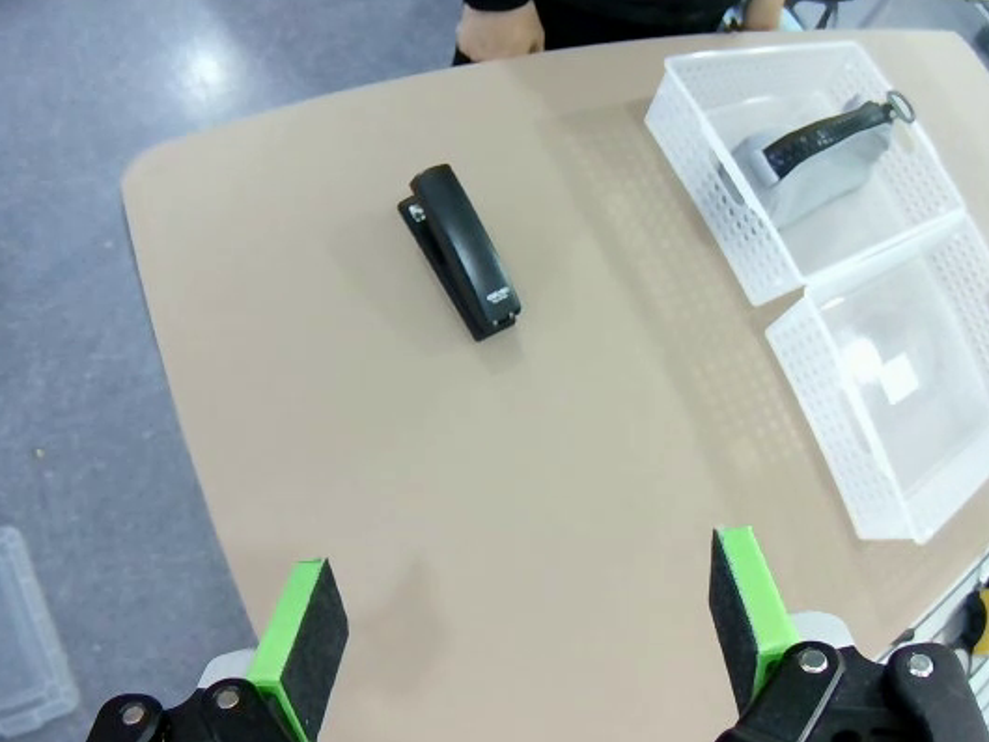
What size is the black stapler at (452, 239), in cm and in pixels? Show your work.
Actual span ≈ 11.8 cm
Edges: (416, 175), (503, 327)
Apparent span = sqrt((503 - 416)^2 + (327 - 175)^2) = 175 px
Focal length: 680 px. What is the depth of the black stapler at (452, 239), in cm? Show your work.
Distance = focal length * actual span / apparent span = 680 * 11.8 / 175 = 45.9 cm
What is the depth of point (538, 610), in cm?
42.1
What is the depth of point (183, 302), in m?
0.44
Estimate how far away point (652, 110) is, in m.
0.54
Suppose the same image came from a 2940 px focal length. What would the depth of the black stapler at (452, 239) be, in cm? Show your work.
Distance = focal length * actual span / apparent span = 2940 * 11.8 / 175 = 198.2 cm
